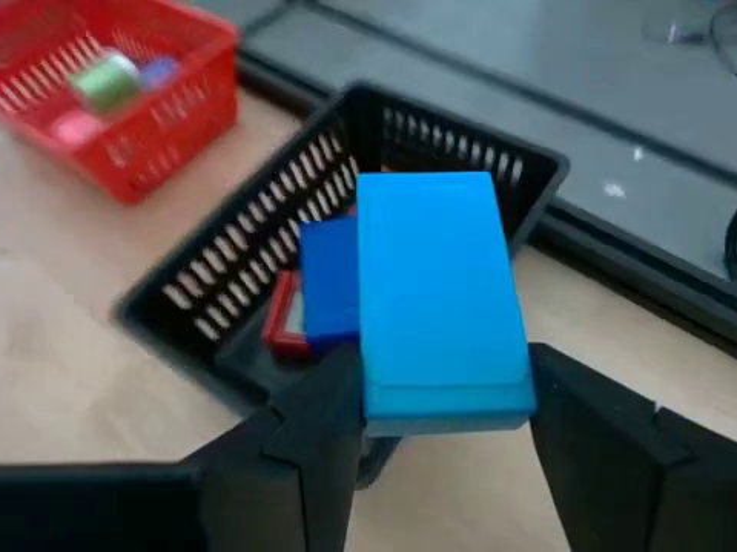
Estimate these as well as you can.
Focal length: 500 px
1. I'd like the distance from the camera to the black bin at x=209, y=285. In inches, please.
The depth is 8.2 in.
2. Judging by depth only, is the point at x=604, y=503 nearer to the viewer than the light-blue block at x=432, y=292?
Yes.
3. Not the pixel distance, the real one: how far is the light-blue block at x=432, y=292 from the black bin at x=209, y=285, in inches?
The distance is about 5.1 in.
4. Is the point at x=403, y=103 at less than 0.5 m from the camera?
Yes.
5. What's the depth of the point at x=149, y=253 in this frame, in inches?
Around 10.4 in.
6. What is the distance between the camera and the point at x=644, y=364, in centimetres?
20.6 cm, roughly.
